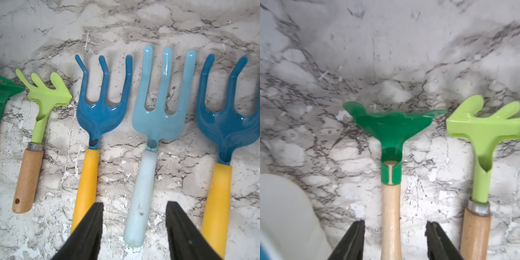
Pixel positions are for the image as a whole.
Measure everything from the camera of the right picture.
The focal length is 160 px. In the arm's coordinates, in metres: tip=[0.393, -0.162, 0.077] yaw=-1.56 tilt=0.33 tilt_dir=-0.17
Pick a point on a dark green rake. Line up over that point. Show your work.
Dark green rake: at (390, 128)
Where the gripper would land: (391, 194)
Offset right in the picture: about 0.000 m
Offset up in the picture: about 0.053 m
Picture right, in the arm's axes = (cos(yaw), sin(yaw)) = (cos(-1.56), sin(-1.56)) = (0.011, -1.000)
Picture up, in the arm's axes = (-sin(yaw), cos(yaw)) = (1.000, 0.011)
Move = offset right * picture right + offset up * picture up = 0.000 * (0.011, -1.000) + 0.053 * (1.000, 0.011) = (0.053, 0.001) m
Goal = tip + move = (0.393, -0.162) + (0.053, 0.001) = (0.446, -0.161) m
Length of the move = sqrt(0.053^2 + 0.001^2) = 0.053 m
Already lined up (within 0.02 m)? 0.053 >= 0.02, so no
